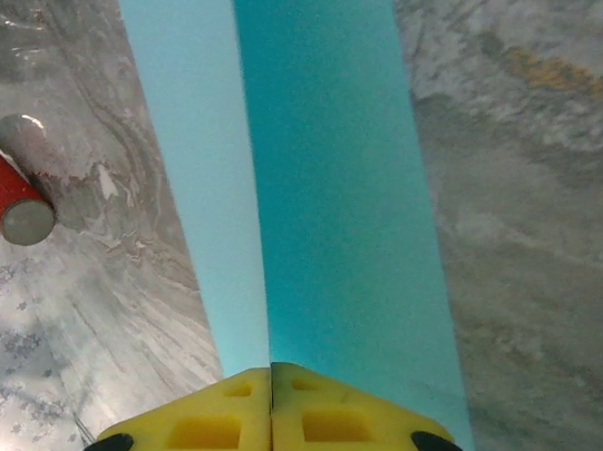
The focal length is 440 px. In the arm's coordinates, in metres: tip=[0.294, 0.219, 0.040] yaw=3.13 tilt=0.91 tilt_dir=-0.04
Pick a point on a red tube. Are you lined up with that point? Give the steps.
Red tube: at (0, 183)
Spot straight below the gripper: (348, 340)
Error right in the picture ~ -0.330 m
Error up in the picture ~ -0.035 m (measured in the arm's xy plane; from this camera angle, the point appears above the landing spot)
Picture right, in the arm's axes = (cos(yaw), sin(yaw)) = (cos(3.13), sin(3.13)) = (-1.000, 0.012)
Picture up, in the arm's axes = (-sin(yaw), cos(yaw)) = (-0.012, -1.000)
Move = error right * picture right + error up * picture up = -0.330 * (-1.000, 0.012) + (-0.035) * (-0.012, -1.000) = (0.330, 0.031) m
New position = tip + move = (0.294, 0.219) + (0.330, 0.031) = (0.624, 0.250) m
Length of the move = sqrt(0.330**2 + 0.031**2) = 0.331 m
Lined up (within 0.02 m)? 0.331 >= 0.02, so no
